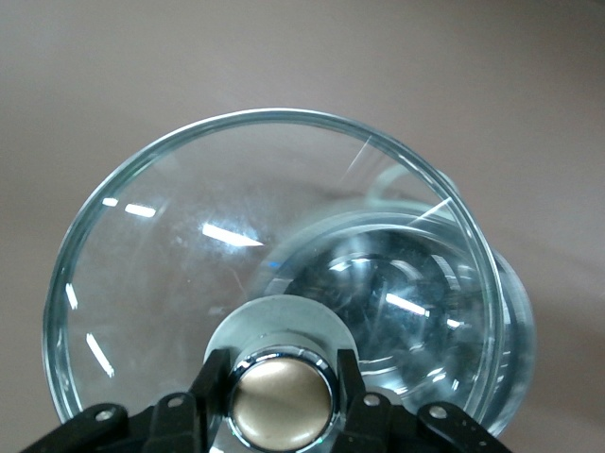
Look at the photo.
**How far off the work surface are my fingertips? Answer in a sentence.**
The tips are 0.259 m up.

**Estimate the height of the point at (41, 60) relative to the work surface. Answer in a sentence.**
Its height is 0.000 m.

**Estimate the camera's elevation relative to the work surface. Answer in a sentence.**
The camera is at 0.413 m.

